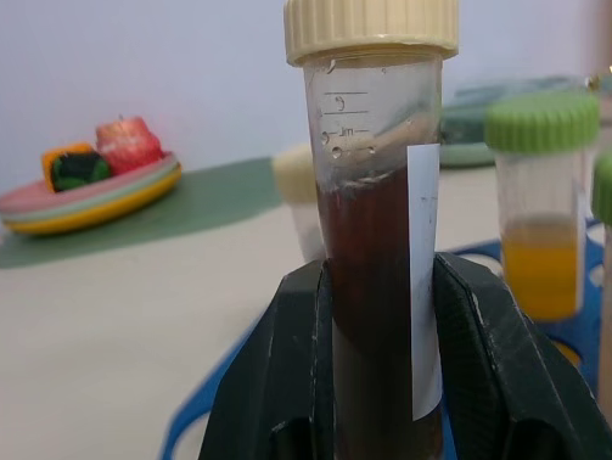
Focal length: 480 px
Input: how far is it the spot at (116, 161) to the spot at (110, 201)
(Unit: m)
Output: 0.083 m
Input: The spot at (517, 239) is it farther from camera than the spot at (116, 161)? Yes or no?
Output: no
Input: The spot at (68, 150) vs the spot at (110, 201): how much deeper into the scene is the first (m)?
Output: 0.097 m
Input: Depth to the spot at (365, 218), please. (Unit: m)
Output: 0.087 m
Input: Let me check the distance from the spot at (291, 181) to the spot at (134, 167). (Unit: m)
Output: 0.461 m
